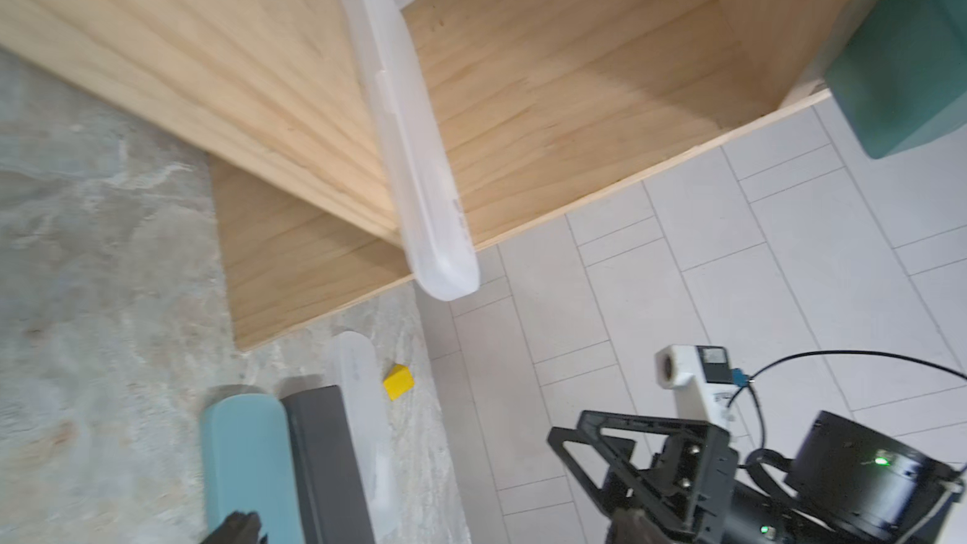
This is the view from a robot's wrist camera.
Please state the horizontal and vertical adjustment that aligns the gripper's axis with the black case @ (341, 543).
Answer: Left by 89 millimeters, down by 275 millimeters
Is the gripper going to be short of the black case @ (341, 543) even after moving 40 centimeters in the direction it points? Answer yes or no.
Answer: No
